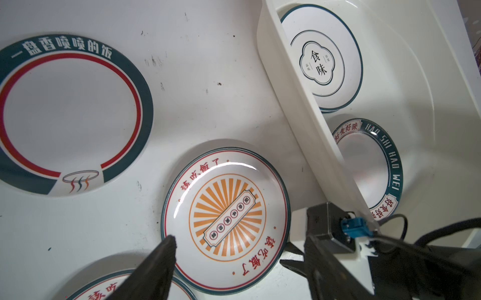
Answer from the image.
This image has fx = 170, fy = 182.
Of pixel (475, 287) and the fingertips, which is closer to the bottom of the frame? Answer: pixel (475, 287)
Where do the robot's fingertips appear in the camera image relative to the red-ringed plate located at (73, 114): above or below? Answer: below
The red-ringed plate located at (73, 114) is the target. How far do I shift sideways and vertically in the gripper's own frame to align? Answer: 20.3 centimeters left / 2.7 centimeters up
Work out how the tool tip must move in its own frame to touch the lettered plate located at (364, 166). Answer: 23.7 centimeters right / 8.5 centimeters down / 20.1 centimeters forward
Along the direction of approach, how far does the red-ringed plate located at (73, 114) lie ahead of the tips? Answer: roughly 14.4 centimeters
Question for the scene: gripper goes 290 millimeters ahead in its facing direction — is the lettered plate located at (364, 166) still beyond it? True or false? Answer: false
